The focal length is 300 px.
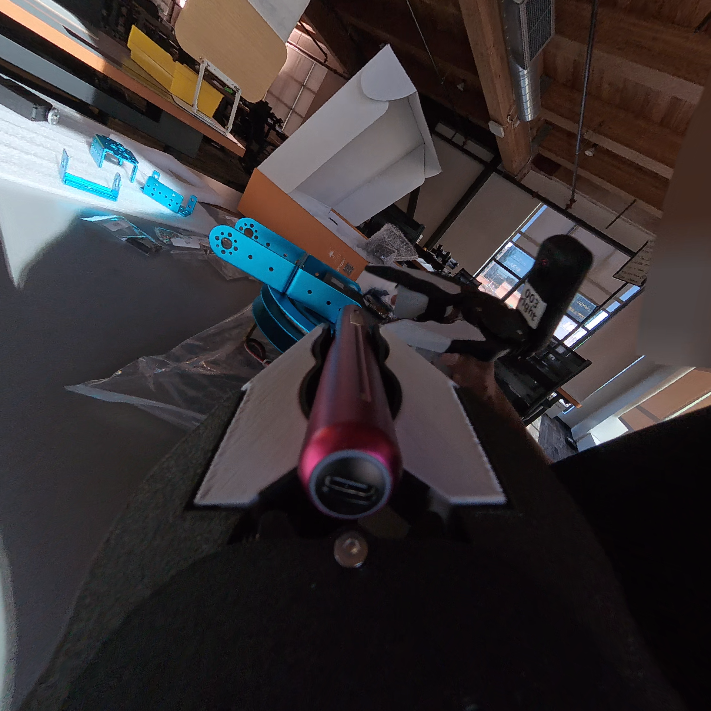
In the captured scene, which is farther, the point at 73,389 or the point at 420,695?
the point at 73,389

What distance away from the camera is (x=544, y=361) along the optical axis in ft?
6.82

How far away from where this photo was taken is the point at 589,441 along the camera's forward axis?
14.187 ft

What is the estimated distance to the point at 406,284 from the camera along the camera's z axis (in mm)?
307

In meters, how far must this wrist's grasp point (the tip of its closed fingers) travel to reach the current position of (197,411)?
0.13

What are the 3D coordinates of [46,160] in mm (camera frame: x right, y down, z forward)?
(-316, -200, 305)

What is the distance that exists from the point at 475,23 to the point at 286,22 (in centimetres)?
322.5

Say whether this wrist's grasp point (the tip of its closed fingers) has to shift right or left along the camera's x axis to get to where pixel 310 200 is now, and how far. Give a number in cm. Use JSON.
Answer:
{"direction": "left", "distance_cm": 11.2}

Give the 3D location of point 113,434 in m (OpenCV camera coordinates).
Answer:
(-0.131, 0.043, 0.162)

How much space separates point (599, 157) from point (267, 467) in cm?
620.2

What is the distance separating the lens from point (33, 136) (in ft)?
1.06

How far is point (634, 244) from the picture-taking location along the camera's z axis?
4.81 meters

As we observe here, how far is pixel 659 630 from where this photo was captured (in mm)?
161

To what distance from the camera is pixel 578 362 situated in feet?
6.31

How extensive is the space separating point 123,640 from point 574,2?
482.6cm

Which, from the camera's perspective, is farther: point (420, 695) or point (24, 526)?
point (24, 526)

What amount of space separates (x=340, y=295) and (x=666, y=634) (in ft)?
0.90

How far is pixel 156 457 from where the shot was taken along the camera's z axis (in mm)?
166

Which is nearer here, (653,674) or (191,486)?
(653,674)

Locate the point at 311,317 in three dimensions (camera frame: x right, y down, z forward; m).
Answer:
(-0.034, -0.030, 0.233)

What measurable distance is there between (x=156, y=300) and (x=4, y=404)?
0.447ft

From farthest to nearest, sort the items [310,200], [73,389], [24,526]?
[310,200] > [73,389] > [24,526]

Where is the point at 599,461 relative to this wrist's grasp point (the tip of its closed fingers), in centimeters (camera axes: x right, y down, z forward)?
(21.5, 10.8, 11.0)

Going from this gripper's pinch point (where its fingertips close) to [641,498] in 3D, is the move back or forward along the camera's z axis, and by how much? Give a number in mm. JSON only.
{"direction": "forward", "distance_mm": 60}

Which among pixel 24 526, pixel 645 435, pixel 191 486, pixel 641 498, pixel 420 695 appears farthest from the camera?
pixel 645 435

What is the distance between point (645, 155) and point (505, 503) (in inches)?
207.97

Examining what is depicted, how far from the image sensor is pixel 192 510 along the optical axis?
0.200ft
